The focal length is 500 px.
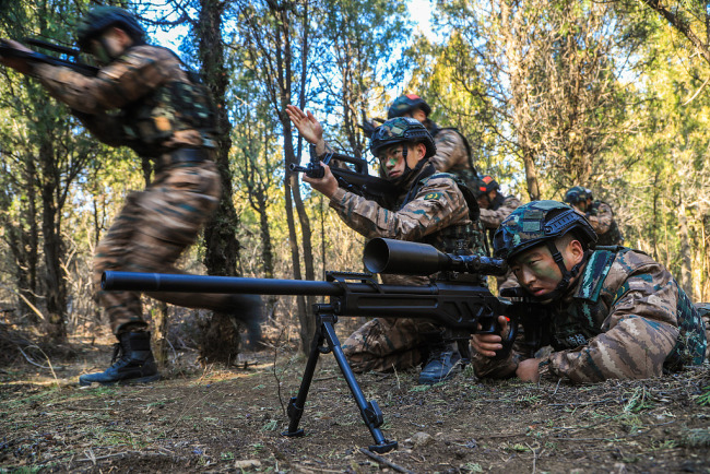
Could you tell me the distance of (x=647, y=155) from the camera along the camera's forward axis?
674 inches

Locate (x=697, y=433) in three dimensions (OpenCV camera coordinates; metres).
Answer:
(1.22, 0.70, 1.78)

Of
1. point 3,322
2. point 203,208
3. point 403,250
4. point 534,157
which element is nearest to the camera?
point 403,250

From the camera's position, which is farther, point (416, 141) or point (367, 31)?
point (367, 31)

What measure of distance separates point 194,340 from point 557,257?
8.30 metres

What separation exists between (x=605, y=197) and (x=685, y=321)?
55.0 feet

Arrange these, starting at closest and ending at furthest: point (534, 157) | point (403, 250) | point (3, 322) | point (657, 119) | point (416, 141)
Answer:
point (403, 250) → point (416, 141) → point (3, 322) → point (534, 157) → point (657, 119)

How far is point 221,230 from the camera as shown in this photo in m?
5.61

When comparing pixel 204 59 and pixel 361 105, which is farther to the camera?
pixel 361 105

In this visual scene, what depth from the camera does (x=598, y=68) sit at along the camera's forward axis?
38.8 ft

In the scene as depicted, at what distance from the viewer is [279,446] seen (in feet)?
7.44

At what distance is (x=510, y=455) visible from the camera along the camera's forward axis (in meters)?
1.98

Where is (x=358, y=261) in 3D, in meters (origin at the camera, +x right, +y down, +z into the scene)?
(0.11, 0.69, 14.06)

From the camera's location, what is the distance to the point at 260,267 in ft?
56.2

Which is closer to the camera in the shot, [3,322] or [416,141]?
[416,141]

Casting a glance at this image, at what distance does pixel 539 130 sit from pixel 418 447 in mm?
10979

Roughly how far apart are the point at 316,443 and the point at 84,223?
1603 cm

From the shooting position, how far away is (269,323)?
37.5 ft

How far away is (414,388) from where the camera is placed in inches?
145

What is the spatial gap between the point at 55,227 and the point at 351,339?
789cm

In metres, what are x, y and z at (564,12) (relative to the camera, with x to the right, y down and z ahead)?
(4.78, -5.13, 11.45)

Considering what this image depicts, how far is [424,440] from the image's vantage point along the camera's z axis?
217 cm

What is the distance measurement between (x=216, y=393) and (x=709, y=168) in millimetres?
21340
